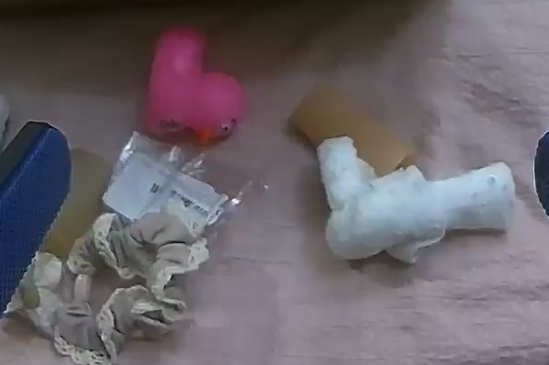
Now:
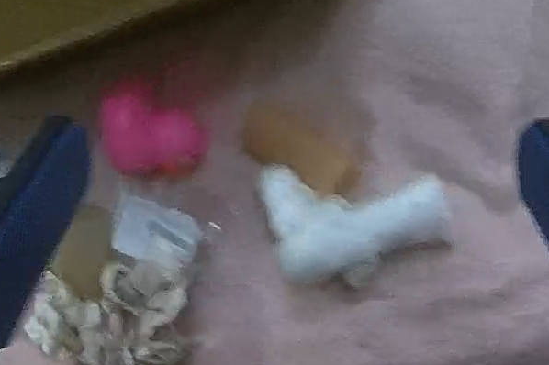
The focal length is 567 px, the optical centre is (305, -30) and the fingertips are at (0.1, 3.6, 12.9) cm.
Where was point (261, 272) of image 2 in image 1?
[282, 253]
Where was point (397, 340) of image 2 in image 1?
[446, 323]
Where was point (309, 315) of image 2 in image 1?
[340, 296]
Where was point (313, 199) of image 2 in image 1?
[373, 175]
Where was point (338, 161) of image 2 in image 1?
[398, 148]
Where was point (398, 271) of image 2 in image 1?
[452, 254]
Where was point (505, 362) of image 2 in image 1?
out of view
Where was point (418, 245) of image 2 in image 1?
[478, 228]
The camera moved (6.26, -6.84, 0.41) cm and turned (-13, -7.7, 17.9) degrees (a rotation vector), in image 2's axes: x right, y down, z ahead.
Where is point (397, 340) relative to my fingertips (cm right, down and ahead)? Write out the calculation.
Match in image 1: (446, 323)
Lens distortion: too large to triangulate
Depth ≈ 15.9 cm
Right of the camera ≈ 3.1 cm
Down from the camera ≈ 12.5 cm
Offset = (right, down, depth) - fingertips = (3.1, 12.5, 15.9) - (0.1, 3.6, 12.9) = (3.0, 8.9, 3.0) cm
Between the fingers? no
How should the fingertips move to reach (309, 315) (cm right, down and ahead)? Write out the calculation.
Match in image 1: (340, 296)
Lens distortion: too large to triangulate
Depth ≈ 18.2 cm
Right of the camera ≈ 0.2 cm
Down from the camera ≈ 12.8 cm
Offset = (right, down, depth) - fingertips = (0.2, 12.8, 18.2) - (0.1, 3.6, 12.9) = (0.1, 9.2, 5.3) cm
Between the fingers? no
